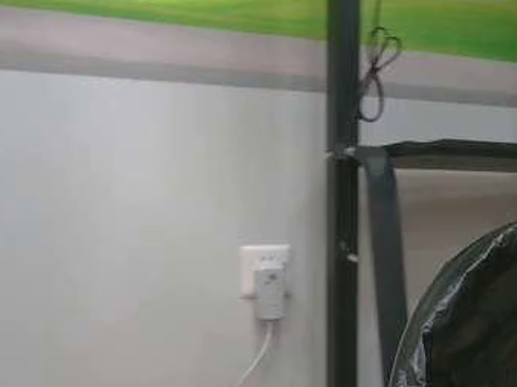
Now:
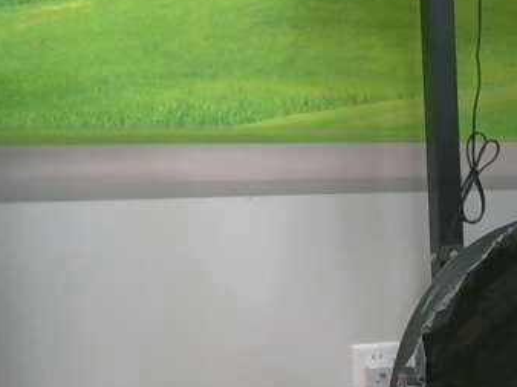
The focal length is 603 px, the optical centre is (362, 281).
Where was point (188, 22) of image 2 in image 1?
out of view
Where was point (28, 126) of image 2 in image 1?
out of view
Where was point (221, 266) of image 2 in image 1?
[100, 154]
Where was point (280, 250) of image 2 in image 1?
[167, 140]
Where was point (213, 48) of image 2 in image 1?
out of view
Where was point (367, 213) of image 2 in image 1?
[262, 109]
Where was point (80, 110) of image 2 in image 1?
out of view
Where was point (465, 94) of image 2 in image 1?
out of view
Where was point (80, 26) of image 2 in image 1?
out of view
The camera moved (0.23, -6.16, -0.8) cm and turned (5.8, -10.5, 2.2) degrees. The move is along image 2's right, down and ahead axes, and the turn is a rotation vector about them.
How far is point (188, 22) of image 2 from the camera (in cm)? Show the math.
Same point in image 1: out of view, so can't triangulate
Depth ≈ 95.9 cm
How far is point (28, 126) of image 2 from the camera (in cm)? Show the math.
Same point in image 1: out of view, so can't triangulate
Depth ≈ 90.6 cm
